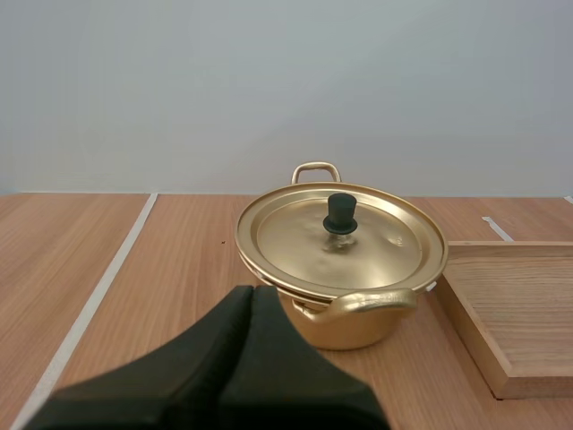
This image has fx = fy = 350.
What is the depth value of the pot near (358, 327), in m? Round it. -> It's roughly 0.24 m from the lens.
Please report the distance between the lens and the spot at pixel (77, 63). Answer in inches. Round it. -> Maybe 15 in.
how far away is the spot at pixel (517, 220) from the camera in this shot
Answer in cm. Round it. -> It's about 46 cm away.
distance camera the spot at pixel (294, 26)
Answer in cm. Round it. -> Approximately 38 cm.
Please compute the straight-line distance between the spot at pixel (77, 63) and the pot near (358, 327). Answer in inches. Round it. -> They're about 16 in apart.
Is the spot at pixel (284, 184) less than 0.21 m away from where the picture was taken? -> No.
